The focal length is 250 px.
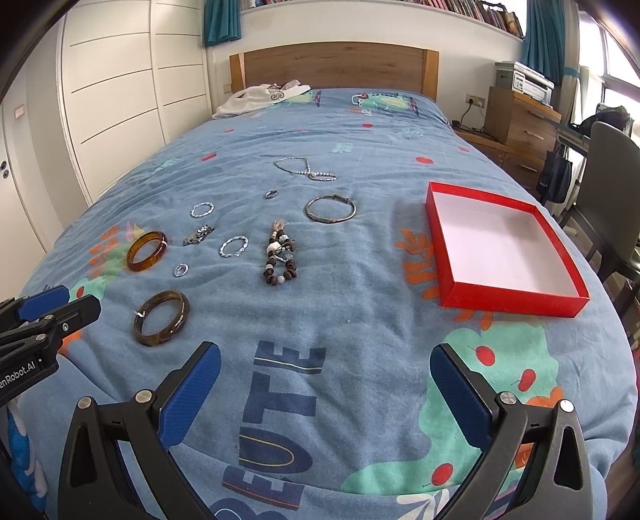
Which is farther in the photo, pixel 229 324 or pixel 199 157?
pixel 199 157

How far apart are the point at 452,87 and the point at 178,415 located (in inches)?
83.34

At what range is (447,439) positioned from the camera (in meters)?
0.138

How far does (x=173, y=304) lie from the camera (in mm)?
232

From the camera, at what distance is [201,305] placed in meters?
0.230

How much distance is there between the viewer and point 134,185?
516 millimetres

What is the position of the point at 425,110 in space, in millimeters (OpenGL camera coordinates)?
(564, 916, -1085)

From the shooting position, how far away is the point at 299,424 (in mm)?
158

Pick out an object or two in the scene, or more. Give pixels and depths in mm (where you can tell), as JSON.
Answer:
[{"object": "red box", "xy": [508, 296], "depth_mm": 186}, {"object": "beaded bracelet", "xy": [280, 256]}]

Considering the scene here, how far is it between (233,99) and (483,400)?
1.791m

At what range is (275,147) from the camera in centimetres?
55.9

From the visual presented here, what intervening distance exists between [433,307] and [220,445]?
0.224 meters

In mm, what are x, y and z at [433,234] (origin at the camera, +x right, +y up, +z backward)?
(133, 48, -284)

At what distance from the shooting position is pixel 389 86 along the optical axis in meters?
1.330

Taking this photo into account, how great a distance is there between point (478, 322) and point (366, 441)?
0.149 metres

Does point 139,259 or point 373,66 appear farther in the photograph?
point 373,66

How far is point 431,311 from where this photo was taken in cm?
21.8

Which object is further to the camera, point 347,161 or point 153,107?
point 153,107
